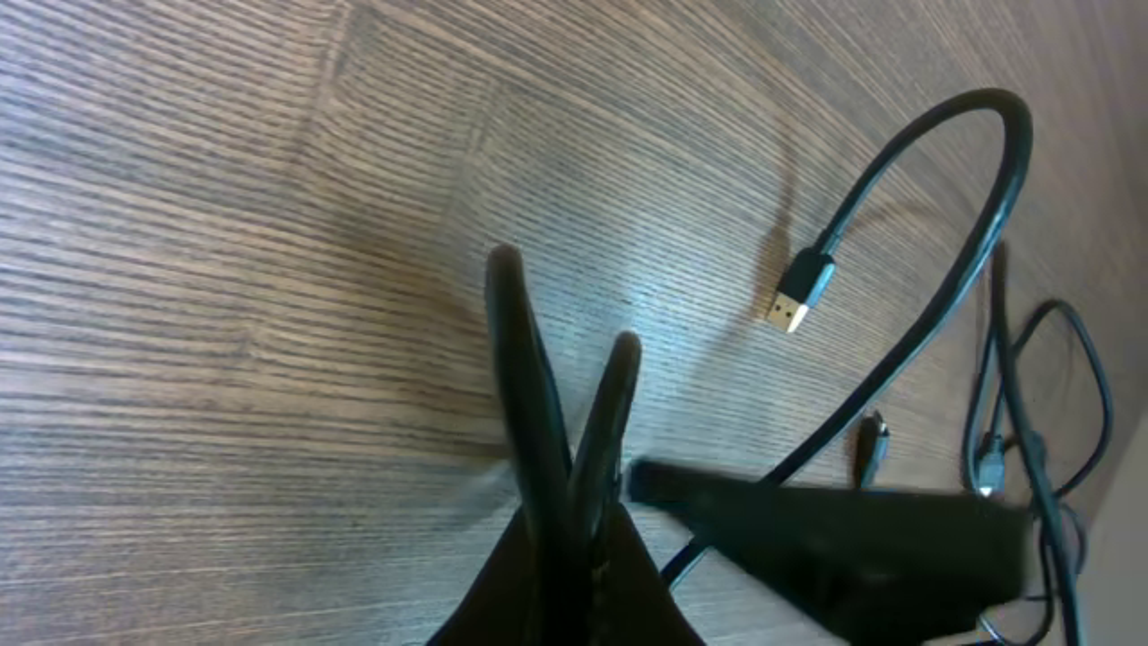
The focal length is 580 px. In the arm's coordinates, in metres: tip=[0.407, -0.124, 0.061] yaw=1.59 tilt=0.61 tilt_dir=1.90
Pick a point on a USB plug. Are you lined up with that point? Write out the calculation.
USB plug: pixel (799, 296)
Spot straight below the gripper: (417, 385)
Offset right in the image ~ 0.150 m
Offset up in the image ~ 0.007 m
Image right, in the arm's axes = (cos(yaw), sin(yaw)) = (cos(1.59), sin(1.59)) = (-0.019, 1.000)
Image up, in the arm's axes = (-sin(yaw), cos(yaw)) = (-1.000, -0.019)
Move = offset right * image right + offset up * image up = 0.150 * (-0.019, 1.000) + 0.007 * (-1.000, -0.019) = (-0.010, 0.150) m
Target = tip + move = (0.407, -0.124) + (-0.010, 0.150) = (0.397, 0.026) m
Length of the move = sqrt((-0.010)**2 + 0.150**2) = 0.150 m
Lined up (within 0.02 m)? 0.150 >= 0.02, so no
